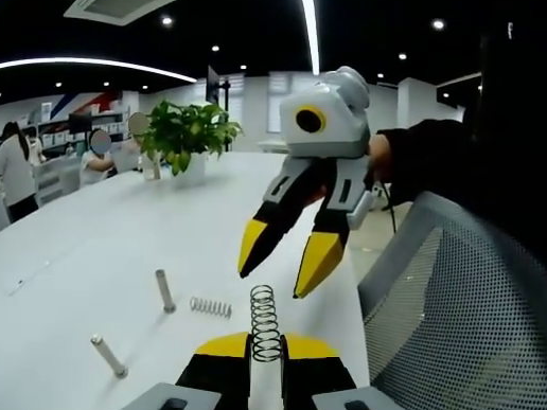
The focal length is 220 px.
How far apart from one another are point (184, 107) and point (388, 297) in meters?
0.810

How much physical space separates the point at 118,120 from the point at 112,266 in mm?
6476

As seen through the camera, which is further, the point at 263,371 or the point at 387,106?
the point at 387,106

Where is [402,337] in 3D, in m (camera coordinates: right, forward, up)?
(0.147, 0.188, -0.144)

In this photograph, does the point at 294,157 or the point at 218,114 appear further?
the point at 218,114

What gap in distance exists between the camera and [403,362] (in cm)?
16.0

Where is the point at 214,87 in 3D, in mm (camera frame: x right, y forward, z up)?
(-573, 1966, 1189)

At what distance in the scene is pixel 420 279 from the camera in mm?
215

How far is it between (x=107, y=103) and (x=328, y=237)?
680.9cm

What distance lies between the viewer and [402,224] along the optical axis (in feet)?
0.894

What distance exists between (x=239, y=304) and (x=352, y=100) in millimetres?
259

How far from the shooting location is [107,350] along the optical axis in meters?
0.123

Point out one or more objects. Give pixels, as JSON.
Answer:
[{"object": "spring", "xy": [266, 317]}]

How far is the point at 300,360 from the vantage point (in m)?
0.070

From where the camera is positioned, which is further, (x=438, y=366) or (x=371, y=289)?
(x=371, y=289)

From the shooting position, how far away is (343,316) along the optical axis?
241mm

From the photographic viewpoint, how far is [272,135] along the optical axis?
18.035ft

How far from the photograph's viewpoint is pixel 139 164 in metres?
1.161
